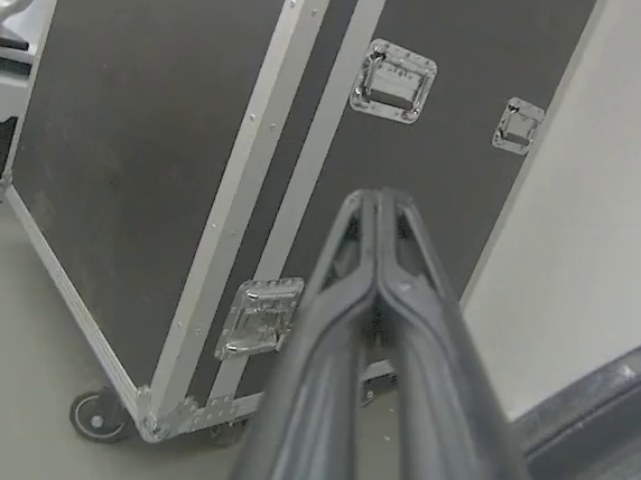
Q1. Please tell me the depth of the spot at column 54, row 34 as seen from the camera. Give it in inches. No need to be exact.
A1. 49 inches

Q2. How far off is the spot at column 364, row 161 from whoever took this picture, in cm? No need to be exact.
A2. 82 centimetres

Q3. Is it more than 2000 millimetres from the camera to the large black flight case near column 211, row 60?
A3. No

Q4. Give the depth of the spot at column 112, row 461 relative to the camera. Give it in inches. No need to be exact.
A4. 38 inches

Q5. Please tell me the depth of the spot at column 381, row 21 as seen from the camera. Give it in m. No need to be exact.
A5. 0.70 metres

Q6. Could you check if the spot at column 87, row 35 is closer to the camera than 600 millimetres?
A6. No

